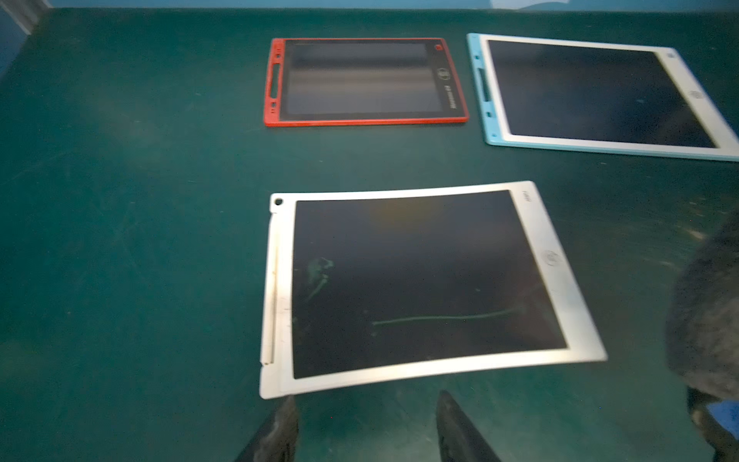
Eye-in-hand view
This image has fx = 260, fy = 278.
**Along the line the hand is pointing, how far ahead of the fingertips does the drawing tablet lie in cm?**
11.4

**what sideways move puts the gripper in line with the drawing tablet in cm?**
right 4.2

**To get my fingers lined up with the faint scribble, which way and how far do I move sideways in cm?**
left 3.6

